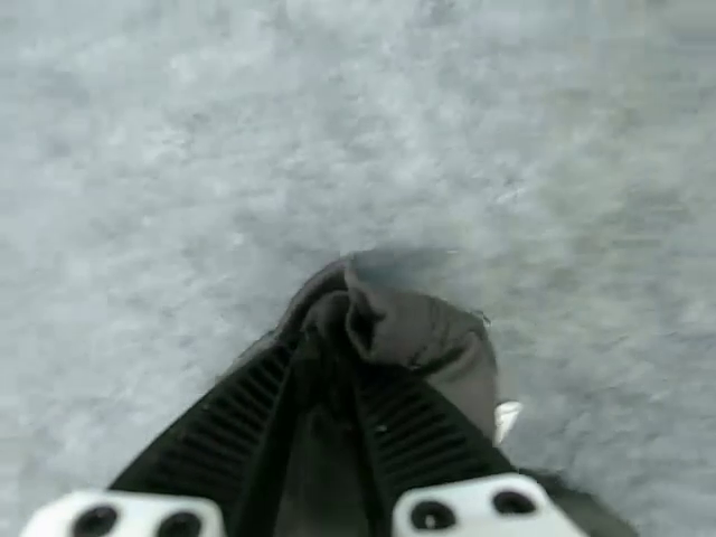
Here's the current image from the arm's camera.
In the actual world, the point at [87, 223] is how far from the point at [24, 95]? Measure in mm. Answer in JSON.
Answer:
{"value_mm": 26}
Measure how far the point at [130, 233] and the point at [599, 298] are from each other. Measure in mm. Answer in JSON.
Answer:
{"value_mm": 103}
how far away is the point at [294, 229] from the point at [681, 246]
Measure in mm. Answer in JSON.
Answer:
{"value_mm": 82}
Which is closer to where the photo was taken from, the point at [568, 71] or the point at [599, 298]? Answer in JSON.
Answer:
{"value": "point at [568, 71]"}
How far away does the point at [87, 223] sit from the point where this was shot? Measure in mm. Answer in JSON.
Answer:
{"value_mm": 106}
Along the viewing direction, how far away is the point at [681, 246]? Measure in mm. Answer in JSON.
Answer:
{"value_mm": 108}
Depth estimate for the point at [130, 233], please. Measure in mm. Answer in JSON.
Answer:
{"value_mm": 107}
